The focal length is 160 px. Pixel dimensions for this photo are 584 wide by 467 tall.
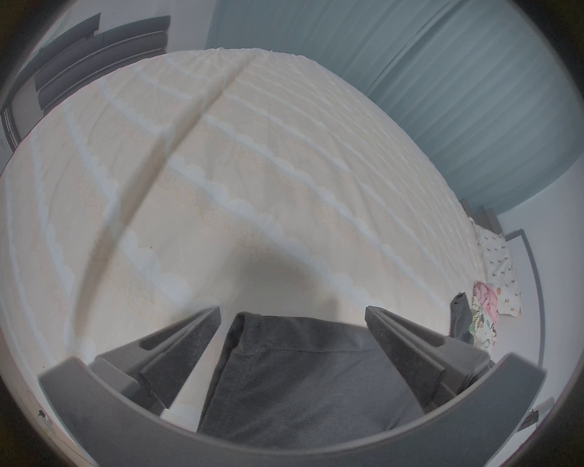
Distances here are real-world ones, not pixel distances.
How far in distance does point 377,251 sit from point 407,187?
25.5 cm

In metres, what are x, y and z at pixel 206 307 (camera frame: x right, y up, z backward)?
(-0.056, -0.049, -0.091)

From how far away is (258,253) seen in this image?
12.1 centimetres

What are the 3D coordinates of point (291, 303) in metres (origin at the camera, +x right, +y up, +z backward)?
(0.000, -0.054, -0.116)

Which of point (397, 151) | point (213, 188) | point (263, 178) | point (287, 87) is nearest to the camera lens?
point (213, 188)

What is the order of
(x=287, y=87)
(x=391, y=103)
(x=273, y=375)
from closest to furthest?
(x=273, y=375) → (x=287, y=87) → (x=391, y=103)

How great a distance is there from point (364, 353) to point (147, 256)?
193 mm

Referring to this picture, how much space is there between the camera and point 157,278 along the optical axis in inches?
3.26

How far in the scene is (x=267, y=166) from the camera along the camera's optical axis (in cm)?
15.8

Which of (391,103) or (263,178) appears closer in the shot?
(263,178)

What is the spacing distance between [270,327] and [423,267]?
0.268 metres

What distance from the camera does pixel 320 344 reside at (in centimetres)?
10.3

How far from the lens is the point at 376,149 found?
0.314m

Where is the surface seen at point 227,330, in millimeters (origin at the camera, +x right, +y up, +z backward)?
(-42, -65, -91)

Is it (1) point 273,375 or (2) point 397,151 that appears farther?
(2) point 397,151

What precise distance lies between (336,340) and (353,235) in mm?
109

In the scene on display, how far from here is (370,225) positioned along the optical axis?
19.1 cm

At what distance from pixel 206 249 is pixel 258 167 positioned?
0.313 feet

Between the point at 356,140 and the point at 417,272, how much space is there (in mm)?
272

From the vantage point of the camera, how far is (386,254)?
184 mm

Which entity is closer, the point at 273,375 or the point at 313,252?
the point at 273,375

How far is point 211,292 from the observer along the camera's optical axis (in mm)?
96

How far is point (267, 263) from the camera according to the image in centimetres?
12.1
